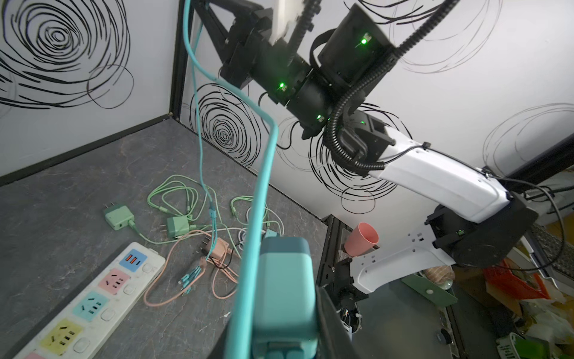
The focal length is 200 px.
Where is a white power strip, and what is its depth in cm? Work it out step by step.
Position in the image: (76, 333)
Edge pixels: (77, 296), (112, 332)
Apparent size = √((112 − 77)² + (332 − 296)²) = 50 px
True size ≈ 8.3 cm
Depth = focal length × true size ÷ apparent size = 200 × 8.3 ÷ 50 = 33.2 cm
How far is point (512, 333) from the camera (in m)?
1.88
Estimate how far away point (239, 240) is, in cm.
56.3
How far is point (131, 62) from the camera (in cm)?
55.7
